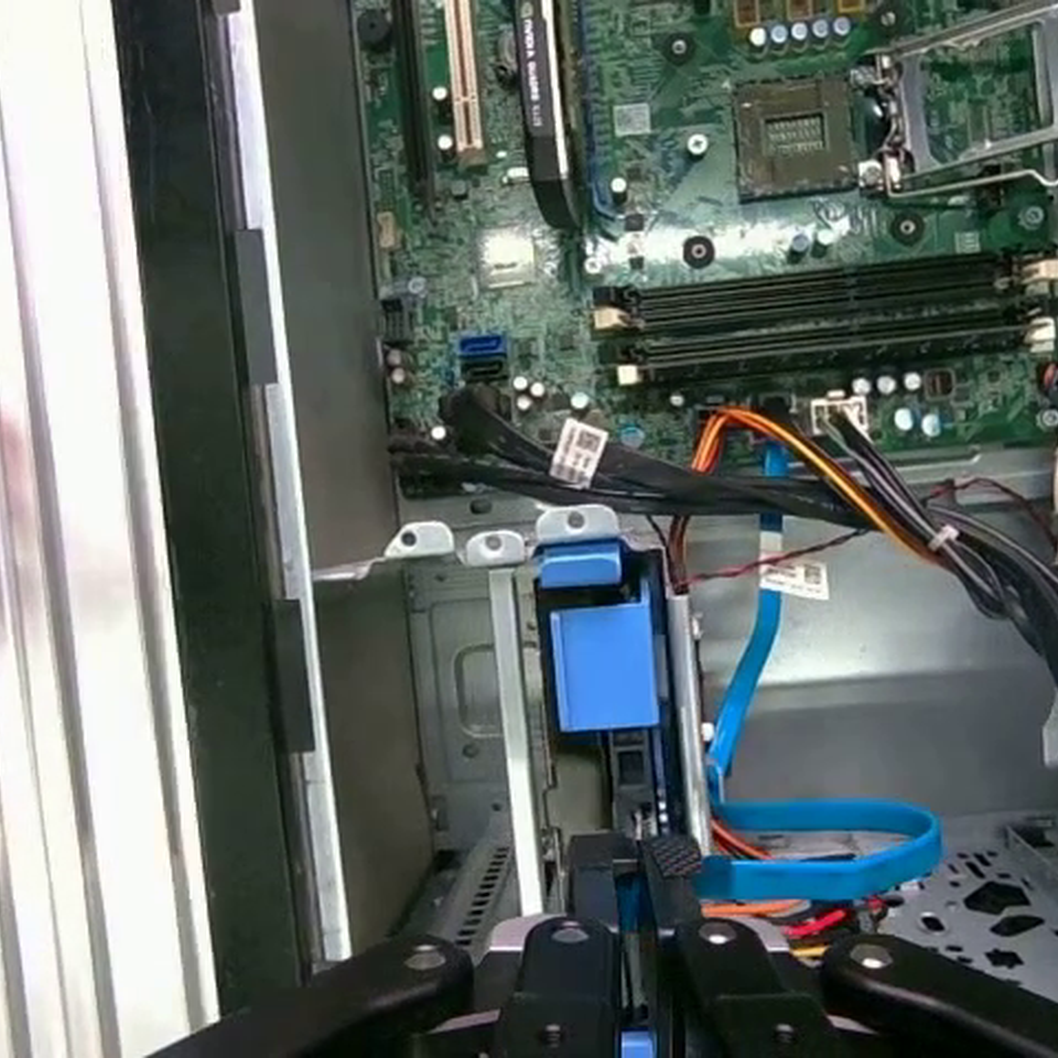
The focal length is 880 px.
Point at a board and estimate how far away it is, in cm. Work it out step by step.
Position in the image: (472, 263)
Edges: (375, 229), (1050, 229)
Apparent size = 1050 - 375 = 675 px
True size: about 24.6 cm
Distance = focal length * true size / apparent size = 880 * 24.6 / 675 = 32.1 cm
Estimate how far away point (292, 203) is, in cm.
24.0
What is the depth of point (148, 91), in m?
0.173
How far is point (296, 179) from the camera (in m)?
0.243
